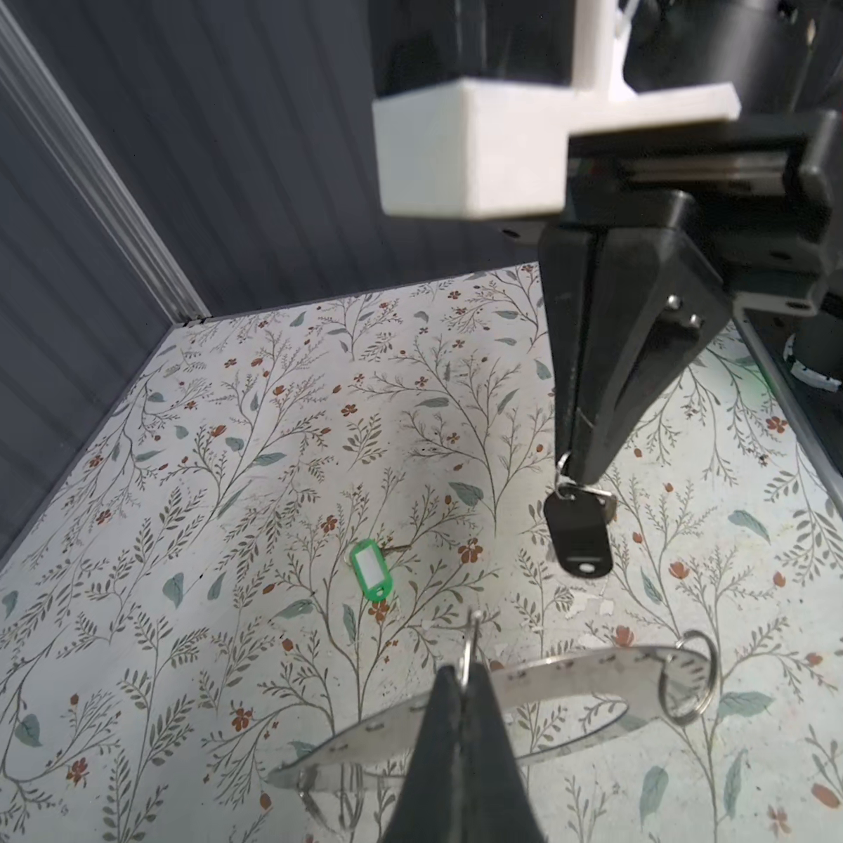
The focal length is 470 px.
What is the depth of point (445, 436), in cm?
43.5
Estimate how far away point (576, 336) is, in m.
0.152
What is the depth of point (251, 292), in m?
0.739
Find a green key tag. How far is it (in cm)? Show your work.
Pixel: (367, 557)
Opposite edges: (361, 542), (382, 600)
Size in pixels = √((382 - 361)² + (600 - 542)²) = 62 px
Physical size ≈ 4.5 cm
Distance = focal length · physical size / size in pixels = 470 · 4.5 / 62 = 34.1 cm
